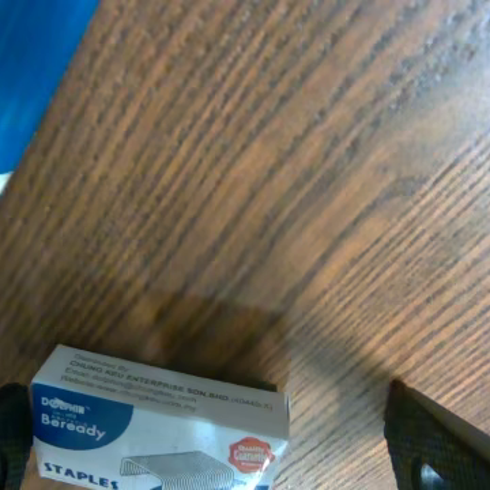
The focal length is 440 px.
Viewed in portrait after an anticlockwise quarter-turn, does the box at (147, 428) lie toward the top or bottom?
[1] bottom
[2] top
=> [1] bottom
If the camera wanted to lean toward the box at (147, 428), which way would it lean, right or left?
[1] right
[2] left
=> [2] left
